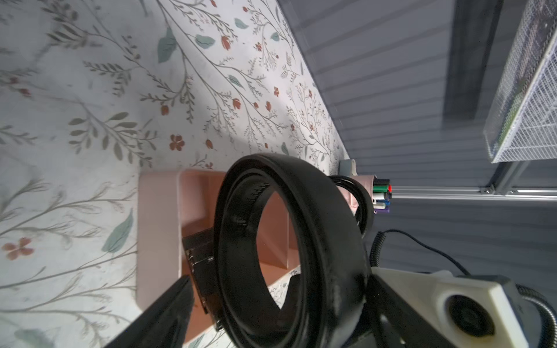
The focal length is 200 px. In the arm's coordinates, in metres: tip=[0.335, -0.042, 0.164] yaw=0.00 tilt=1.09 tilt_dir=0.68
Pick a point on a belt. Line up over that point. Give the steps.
Belt: pixel (331, 241)
Where the gripper would land: (177, 255)
Error right in the image ≈ 0.003 m
Error up in the image ≈ 0.021 m
Image right, in the arm's axes = (cos(yaw), sin(yaw)) = (cos(0.00), sin(0.00)) = (1.000, 0.000)
Image up, in the arm's axes = (-sin(yaw), cos(yaw)) = (0.000, 1.000)
Move = error right × image right + error up × image up = 0.003 × (1.000, 0.000) + 0.021 × (0.000, 1.000) = (0.003, 0.021) m
Target = tip + move = (0.335, -0.042) + (0.003, 0.021) = (0.338, -0.021) m
Length of the move = √(0.003² + 0.021²) = 0.021 m
Lined up before moving (within 0.02 m)? 0.021 ≥ 0.02, so no
